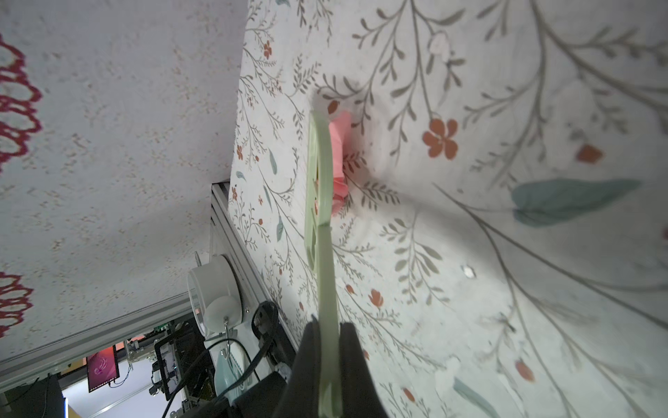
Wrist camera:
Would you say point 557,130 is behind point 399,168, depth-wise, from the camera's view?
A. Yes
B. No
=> B
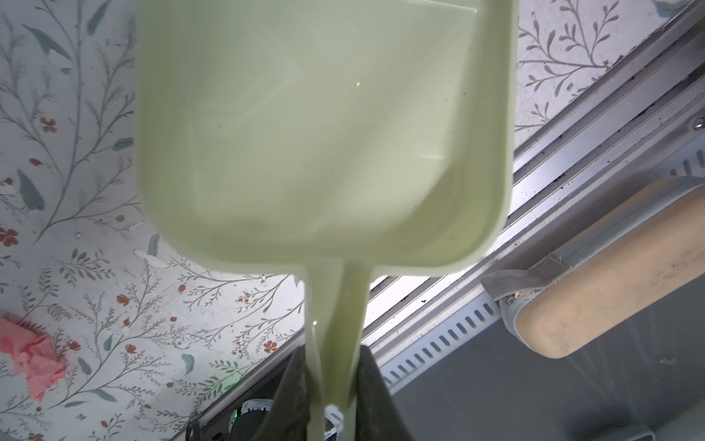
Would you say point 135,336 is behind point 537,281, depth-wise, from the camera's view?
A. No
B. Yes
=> B
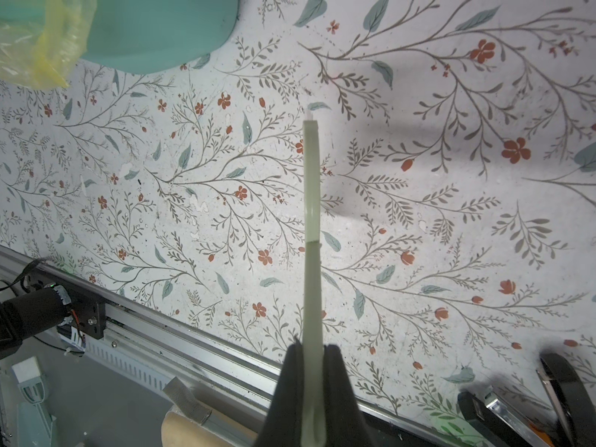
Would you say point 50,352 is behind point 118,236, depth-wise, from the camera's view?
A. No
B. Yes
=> B
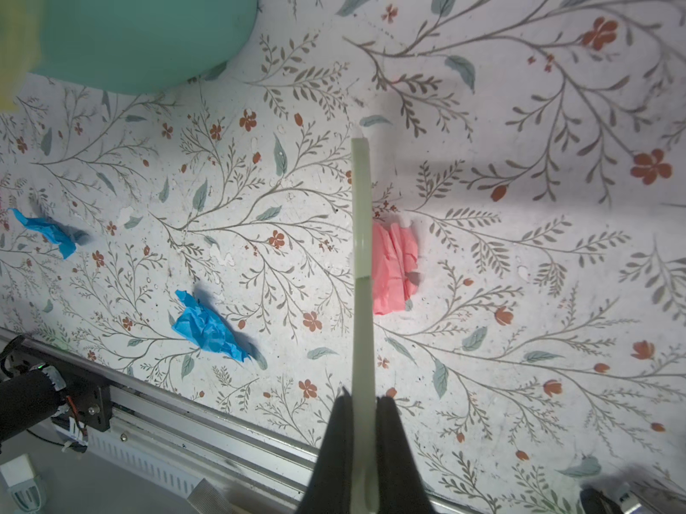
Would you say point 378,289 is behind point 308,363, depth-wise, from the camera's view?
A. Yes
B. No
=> B
